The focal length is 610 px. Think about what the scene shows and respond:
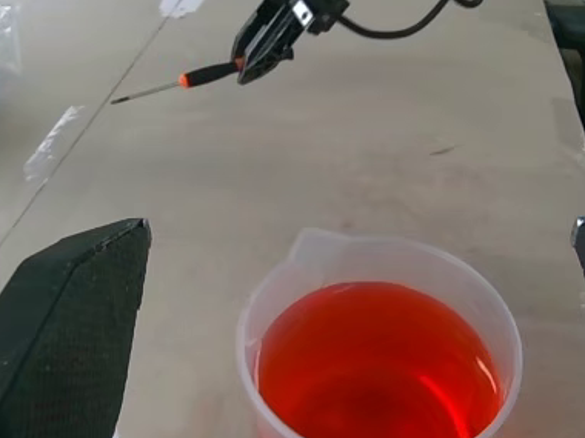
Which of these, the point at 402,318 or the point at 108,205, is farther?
the point at 108,205

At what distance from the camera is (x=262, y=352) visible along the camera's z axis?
221mm

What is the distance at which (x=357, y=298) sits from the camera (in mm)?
246

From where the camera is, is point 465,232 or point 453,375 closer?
point 453,375

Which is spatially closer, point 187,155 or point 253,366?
point 253,366

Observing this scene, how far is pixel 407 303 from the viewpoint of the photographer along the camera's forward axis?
239 mm

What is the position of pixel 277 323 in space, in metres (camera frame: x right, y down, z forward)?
(-0.005, 0.040, 0.233)

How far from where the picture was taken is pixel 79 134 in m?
0.455

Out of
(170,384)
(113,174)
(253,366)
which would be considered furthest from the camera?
(113,174)

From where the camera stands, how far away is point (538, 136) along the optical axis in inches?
17.01

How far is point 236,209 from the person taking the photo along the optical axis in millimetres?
389

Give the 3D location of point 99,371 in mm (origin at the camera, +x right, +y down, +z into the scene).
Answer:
(-24, 19, 78)

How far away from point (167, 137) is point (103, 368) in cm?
38.5

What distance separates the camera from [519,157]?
0.414 m

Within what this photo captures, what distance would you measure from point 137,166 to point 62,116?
97 millimetres

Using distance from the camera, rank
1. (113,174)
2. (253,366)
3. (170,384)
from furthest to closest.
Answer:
(113,174), (170,384), (253,366)

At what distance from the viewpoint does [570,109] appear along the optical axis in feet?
1.481

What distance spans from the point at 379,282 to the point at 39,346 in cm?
19.0

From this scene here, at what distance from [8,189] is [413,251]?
0.974ft

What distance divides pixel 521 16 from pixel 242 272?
40.7 cm

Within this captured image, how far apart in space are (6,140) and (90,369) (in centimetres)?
42.6

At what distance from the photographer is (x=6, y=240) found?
37.4 cm

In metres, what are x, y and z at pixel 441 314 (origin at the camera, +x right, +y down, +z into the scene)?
(0.056, 0.036, 0.231)
